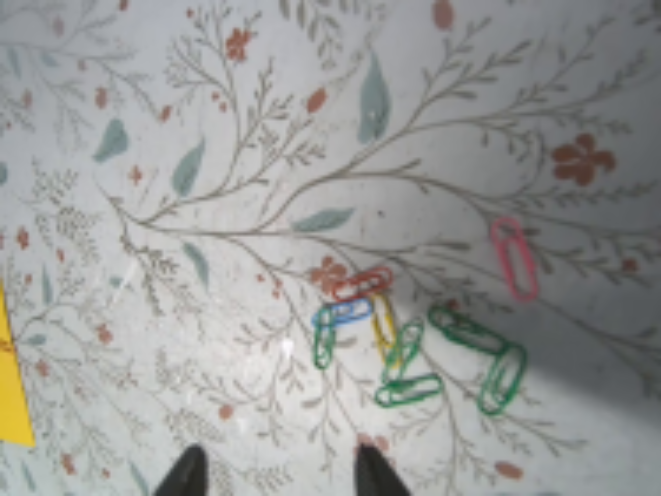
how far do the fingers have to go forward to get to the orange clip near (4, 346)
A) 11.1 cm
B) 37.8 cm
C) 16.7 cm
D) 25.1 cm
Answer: C
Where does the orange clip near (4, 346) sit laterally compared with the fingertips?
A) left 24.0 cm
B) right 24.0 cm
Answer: A
